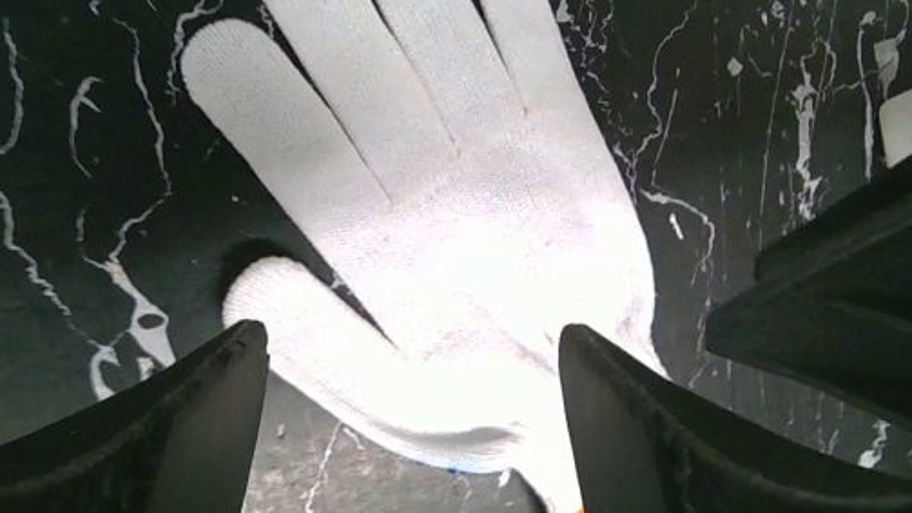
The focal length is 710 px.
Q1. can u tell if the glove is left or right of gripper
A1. right

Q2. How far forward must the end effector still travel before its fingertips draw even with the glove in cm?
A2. 8.4

